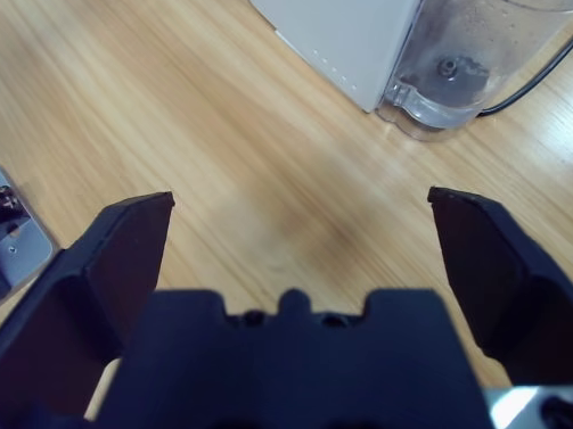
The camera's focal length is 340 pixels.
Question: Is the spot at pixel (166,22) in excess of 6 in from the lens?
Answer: yes

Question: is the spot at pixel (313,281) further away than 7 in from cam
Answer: yes

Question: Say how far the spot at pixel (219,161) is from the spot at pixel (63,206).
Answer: About 5.3 in.

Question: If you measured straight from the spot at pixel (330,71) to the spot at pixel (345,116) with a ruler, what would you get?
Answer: Straight line: 1.6 in.

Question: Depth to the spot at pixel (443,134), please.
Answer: Estimated at 11.1 in.

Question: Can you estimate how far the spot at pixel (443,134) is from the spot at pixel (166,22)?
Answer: Best guess: 11.1 in.

